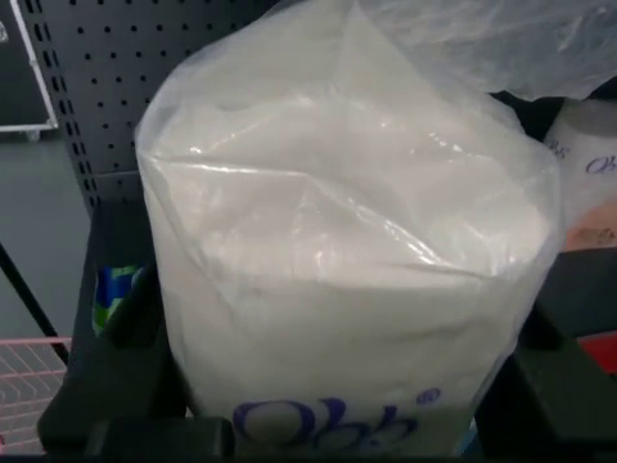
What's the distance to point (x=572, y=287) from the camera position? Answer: ~47.2 cm
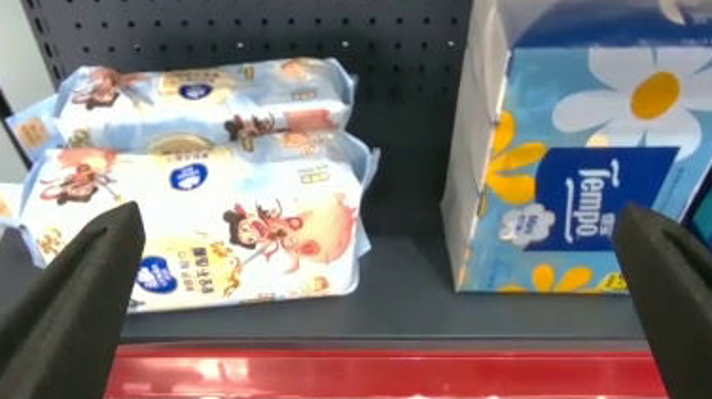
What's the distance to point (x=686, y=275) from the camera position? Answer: ~10.8 cm
